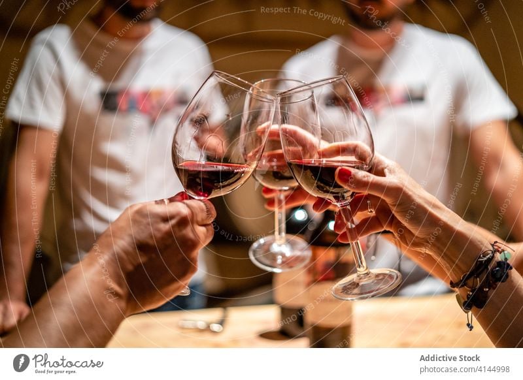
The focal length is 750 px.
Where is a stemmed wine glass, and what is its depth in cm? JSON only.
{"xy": [221, 136], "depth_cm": 67.4}
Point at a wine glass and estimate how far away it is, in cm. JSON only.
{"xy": [326, 150], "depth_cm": 65.2}
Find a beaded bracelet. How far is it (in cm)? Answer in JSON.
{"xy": [483, 279], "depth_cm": 75.6}
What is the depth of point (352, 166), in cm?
65.4
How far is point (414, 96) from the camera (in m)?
1.028
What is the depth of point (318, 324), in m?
0.769
